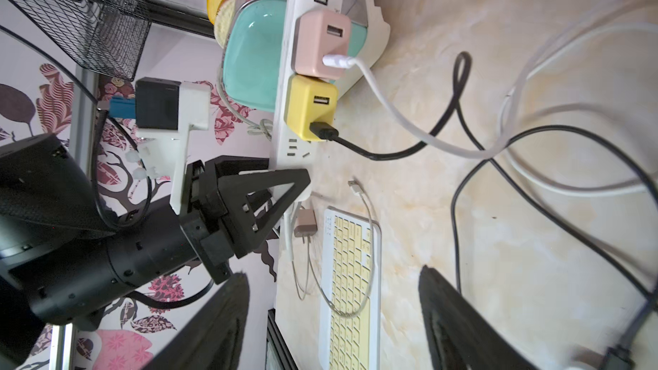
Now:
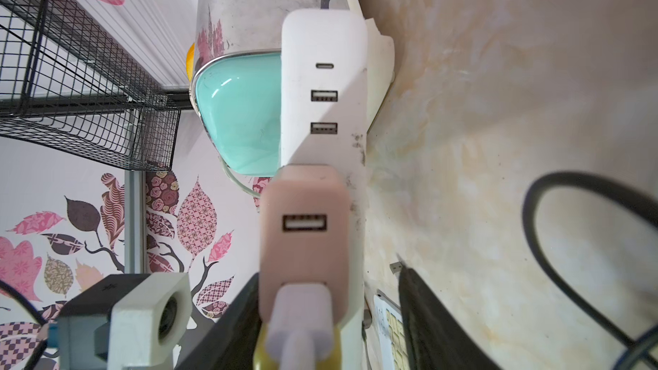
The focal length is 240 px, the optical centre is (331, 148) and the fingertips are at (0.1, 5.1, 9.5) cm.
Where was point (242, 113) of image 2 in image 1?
[262, 46]
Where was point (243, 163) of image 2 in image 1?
[238, 89]
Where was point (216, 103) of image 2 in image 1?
[249, 33]
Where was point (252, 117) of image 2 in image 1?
[266, 53]
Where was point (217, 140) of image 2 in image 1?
[234, 63]
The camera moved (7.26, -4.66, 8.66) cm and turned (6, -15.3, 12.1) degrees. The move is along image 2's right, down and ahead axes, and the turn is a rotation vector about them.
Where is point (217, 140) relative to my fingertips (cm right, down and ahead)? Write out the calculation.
Match in image 1: (234, 63)
Lens distortion: small
Corrected for the turn = (234, 63) rotated by (-6, 15.3, -12.1) degrees = (293, 109)
Shift in x = 293 − 217 = 76 px
Pixels from centre = 293 − 331 = -38 px
Depth = (focal length × move right − pixels from centre × move ahead) / shift = (240 × 7.26 − (-38) × 8.66) / 76 = (1742.4 − (-329.08)) / 76 = 2071.48 / 76 = 27.3 cm
Right of the camera ≈ -12.8 cm
Down from the camera ≈ -0.8 cm
From the fingertips = (right, down, depth) − fingertips = (-12.8, -0.8, 27.3) − (0.1, 5.1, 9.5) = (-12.9, -5.9, 17.8) cm
Between the fingers? no
